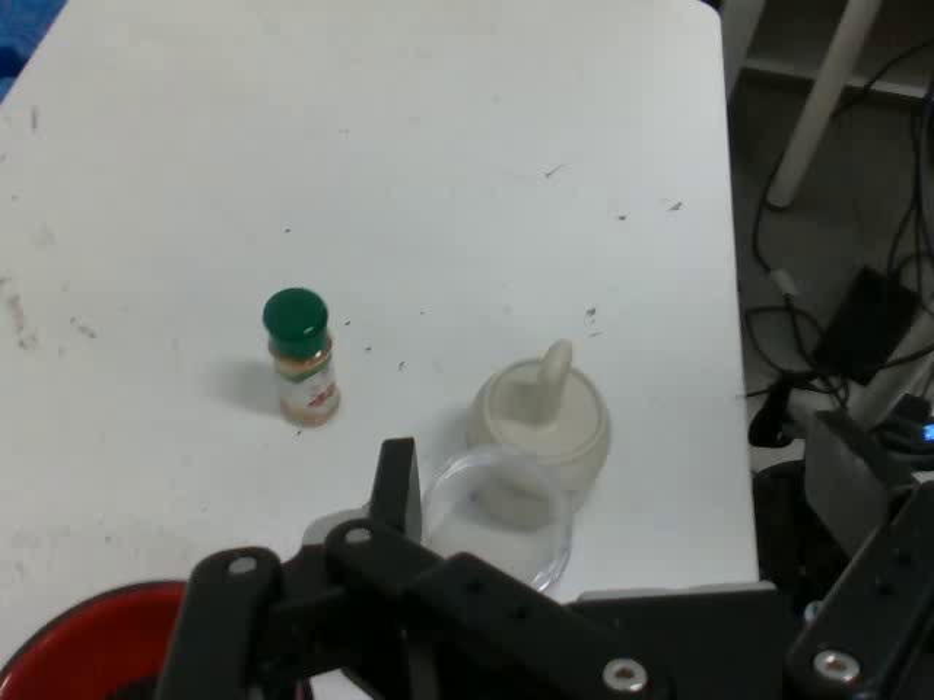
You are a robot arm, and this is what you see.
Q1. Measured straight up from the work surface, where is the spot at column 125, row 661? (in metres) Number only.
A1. 0.026

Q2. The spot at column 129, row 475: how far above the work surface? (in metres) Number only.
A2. 0.000

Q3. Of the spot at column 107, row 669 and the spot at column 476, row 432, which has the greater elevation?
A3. spot at column 476, row 432

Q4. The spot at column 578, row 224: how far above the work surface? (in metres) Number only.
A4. 0.000

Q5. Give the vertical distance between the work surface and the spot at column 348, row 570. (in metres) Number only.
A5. 0.375

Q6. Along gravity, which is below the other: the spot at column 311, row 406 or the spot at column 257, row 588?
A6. spot at column 311, row 406

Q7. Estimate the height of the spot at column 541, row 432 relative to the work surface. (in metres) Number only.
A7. 0.081

